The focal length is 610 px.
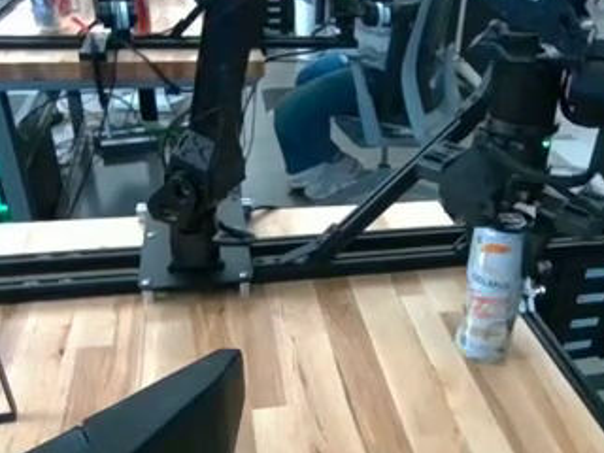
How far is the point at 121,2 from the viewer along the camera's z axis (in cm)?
150.0

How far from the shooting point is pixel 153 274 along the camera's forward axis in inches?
28.54

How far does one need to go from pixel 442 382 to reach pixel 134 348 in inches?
12.43

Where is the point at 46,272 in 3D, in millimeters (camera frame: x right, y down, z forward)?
(-293, 55, 748)

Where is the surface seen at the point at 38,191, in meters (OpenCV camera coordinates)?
(-0.844, -0.108, 2.112)

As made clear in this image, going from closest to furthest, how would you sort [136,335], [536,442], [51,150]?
1. [536,442]
2. [136,335]
3. [51,150]

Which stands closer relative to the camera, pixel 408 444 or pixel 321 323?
pixel 408 444

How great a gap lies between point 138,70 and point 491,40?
1347 mm

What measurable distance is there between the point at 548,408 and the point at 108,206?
226.8 centimetres

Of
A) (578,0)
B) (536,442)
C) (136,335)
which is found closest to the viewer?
(578,0)

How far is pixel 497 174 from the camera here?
0.492 m

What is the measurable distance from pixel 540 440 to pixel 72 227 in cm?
64.3

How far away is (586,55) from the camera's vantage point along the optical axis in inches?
17.16

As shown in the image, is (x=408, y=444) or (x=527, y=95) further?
(x=408, y=444)

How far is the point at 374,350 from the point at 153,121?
8.564 feet

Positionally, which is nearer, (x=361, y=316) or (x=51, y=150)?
(x=361, y=316)

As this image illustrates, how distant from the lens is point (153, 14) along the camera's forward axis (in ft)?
6.266

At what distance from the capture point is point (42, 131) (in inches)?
92.20

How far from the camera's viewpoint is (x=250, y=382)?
1.956 ft

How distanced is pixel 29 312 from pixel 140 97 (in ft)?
8.457

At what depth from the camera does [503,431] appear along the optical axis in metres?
0.532

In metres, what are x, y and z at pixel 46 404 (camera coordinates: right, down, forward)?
(-0.231, 0.163, 0.577)

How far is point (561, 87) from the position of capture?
46.9cm
